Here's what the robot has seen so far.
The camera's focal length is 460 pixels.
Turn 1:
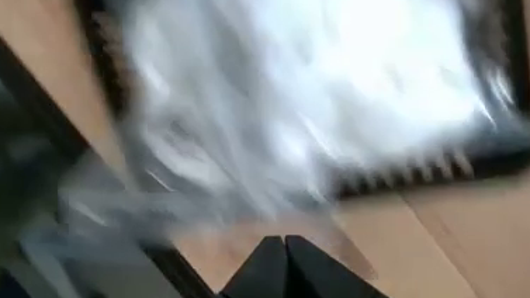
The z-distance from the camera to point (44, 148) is eleven inches.
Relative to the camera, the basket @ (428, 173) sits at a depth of seven inches.
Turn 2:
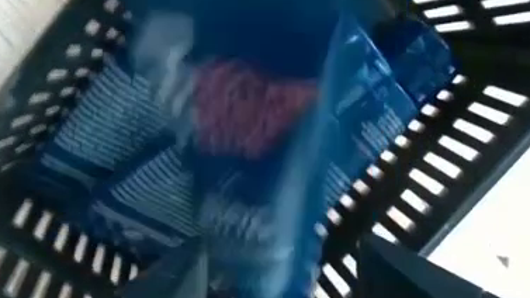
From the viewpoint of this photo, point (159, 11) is four inches away.
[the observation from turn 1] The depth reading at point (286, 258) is four inches.
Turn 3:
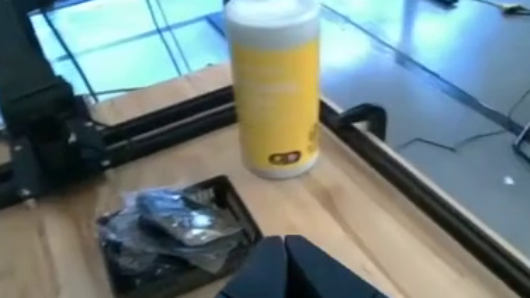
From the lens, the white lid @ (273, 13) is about nineteen inches away.
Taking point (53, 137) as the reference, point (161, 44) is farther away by eighty-nine inches.
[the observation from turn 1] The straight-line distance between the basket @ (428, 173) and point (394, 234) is three inches.
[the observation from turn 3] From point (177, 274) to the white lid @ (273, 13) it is eleven inches.
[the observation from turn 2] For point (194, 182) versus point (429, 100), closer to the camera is point (194, 182).
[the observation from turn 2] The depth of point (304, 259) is five inches.
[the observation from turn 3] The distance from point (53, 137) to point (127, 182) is four inches.
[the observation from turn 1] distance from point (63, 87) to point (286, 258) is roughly nine inches
